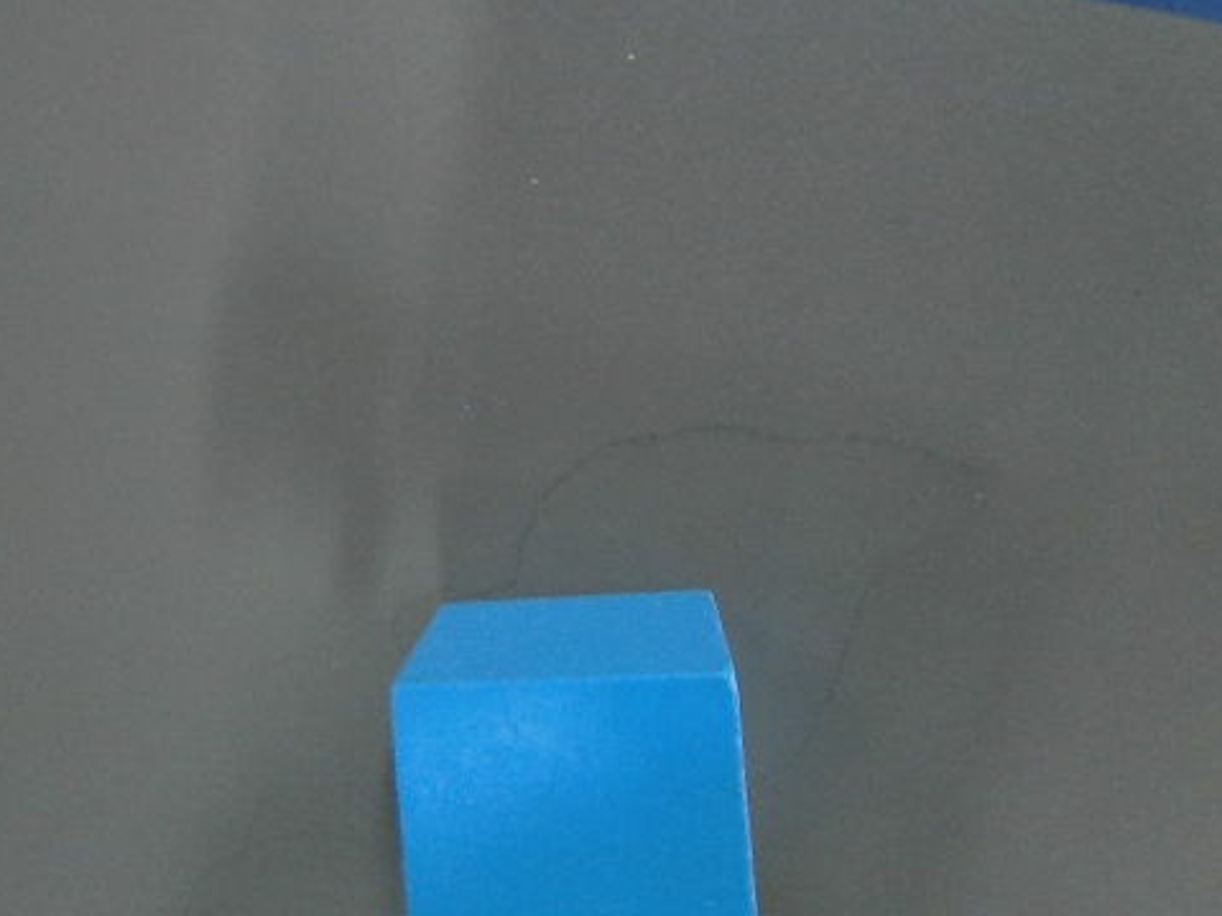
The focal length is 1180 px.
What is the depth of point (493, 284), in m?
0.221
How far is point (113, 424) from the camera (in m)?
0.228
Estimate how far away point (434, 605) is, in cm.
22.3
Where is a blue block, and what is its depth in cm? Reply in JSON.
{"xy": [567, 725], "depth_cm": 17.0}
